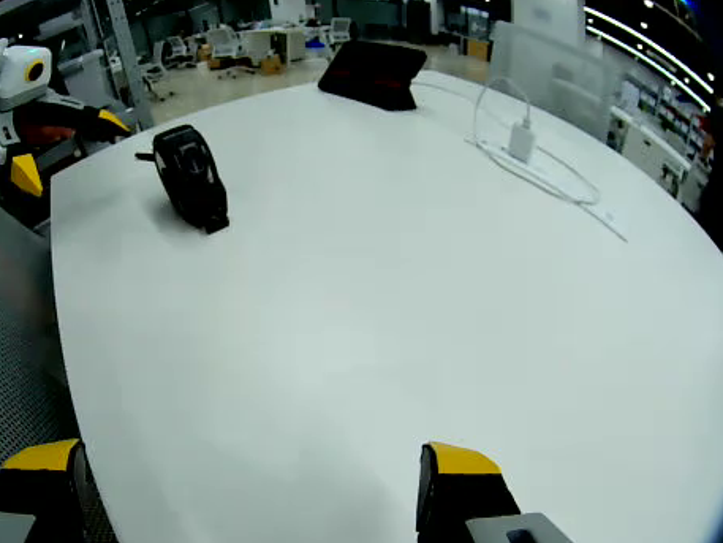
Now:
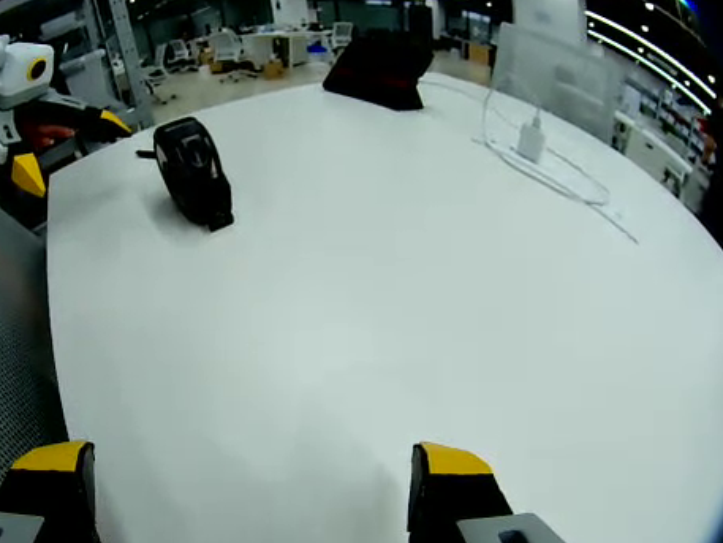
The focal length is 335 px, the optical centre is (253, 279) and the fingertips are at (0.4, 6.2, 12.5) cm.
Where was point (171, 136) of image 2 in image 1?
[169, 144]
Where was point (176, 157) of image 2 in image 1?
[174, 164]
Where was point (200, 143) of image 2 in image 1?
[196, 151]
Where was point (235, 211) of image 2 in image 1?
[230, 215]
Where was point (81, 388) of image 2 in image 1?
[89, 384]
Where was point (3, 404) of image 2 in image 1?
[14, 400]
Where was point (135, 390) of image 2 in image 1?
[139, 385]
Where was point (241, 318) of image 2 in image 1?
[237, 315]
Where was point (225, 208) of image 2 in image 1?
[221, 212]
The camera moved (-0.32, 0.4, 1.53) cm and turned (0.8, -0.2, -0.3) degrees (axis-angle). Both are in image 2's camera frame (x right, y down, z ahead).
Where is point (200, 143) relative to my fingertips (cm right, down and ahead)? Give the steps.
Same point in image 1: (196, 151)
Lens distortion: too large to triangulate
Estimated depth ≈ 26.6 cm
Right of the camera ≈ -4.5 cm
Down from the camera ≈ -11.6 cm
Offset = (right, down, depth) - fingertips = (-4.5, -11.6, 26.6) - (0.4, 6.2, 12.5) = (-4.9, -17.8, 14.1) cm
If I closed now, would that point be between the fingertips? no
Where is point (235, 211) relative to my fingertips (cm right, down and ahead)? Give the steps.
Same point in image 1: (230, 215)
Lens distortion: small
With the camera's turn undone = (230, 215) rotated by (-0.8, 0.2, 0.3) degrees = (232, 220)
Parallax in y = 220 - 211 = 9 px, too small to triangulate
Estimated depth ≈ 28.9 cm
Right of the camera = (x - centre x) × depth / focal length = (235 - 253) × 28.9 / 335 = -1.6 cm
Down from the camera = (y - centre y) × depth / focal length = (211 - 279) × 28.9 / 335 = -5.9 cm
Offset = (right, down, depth) - fingertips = (-1.6, -5.9, 28.9) - (0.4, 6.2, 12.5) = (-2.0, -12.1, 16.4) cm
If I closed now, would that point be between the fingertips? no
